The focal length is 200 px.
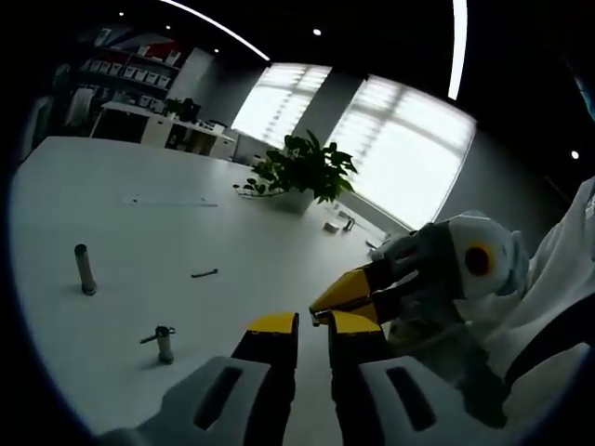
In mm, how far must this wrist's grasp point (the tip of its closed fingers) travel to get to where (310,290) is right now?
305

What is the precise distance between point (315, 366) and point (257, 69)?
5.187m

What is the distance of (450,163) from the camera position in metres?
1.906

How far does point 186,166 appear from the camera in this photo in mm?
683

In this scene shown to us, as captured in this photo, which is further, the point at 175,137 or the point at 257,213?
the point at 175,137

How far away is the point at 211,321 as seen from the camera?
0.219 metres

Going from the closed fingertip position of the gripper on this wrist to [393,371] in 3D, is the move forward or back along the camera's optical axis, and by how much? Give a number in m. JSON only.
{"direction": "back", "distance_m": 0.065}

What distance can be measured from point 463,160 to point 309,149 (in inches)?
86.29

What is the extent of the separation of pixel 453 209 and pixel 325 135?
77.69 inches

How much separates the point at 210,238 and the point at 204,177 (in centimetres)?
42.8

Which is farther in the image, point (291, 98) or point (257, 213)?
point (291, 98)

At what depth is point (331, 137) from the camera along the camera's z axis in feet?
8.551

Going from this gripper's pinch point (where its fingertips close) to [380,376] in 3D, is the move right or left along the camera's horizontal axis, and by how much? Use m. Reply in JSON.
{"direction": "right", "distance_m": 0.020}

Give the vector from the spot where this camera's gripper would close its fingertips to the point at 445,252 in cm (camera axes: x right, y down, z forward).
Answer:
(11.8, -3.6, 2.9)

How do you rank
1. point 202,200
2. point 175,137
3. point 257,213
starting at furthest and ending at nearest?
point 175,137 → point 257,213 → point 202,200

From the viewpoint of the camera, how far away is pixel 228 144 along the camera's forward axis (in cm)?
288.3

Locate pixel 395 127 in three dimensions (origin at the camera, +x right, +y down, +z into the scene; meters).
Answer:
(1.138, -1.312, 2.197)

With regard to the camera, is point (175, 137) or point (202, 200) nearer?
point (202, 200)

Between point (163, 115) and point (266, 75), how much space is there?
7.762ft

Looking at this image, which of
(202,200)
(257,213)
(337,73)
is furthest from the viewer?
(337,73)

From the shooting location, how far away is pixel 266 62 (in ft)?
10.671

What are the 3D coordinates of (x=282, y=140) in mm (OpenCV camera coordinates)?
(-464, -1440, 3060)

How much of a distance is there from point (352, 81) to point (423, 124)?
125.4 cm

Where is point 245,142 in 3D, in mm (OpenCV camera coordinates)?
(-554, -729, 1534)

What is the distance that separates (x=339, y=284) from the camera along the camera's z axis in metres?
0.142

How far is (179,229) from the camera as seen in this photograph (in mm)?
347

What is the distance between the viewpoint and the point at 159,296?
19.6 cm
